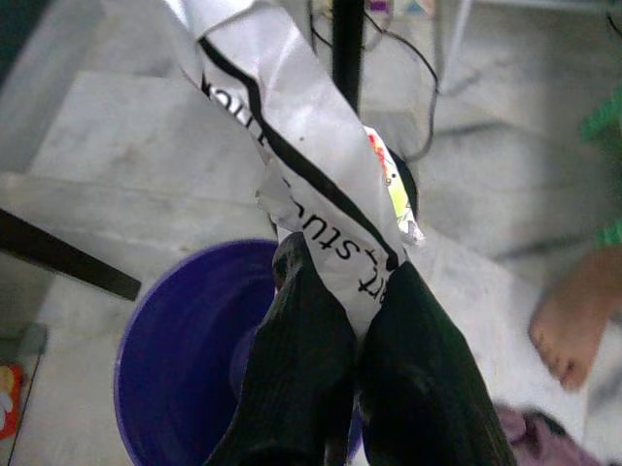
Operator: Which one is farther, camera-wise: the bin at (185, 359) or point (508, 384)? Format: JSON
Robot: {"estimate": "point (508, 384)"}
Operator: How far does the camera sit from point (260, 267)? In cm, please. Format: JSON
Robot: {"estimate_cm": 49.4}
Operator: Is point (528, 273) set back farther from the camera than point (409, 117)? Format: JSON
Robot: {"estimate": false}
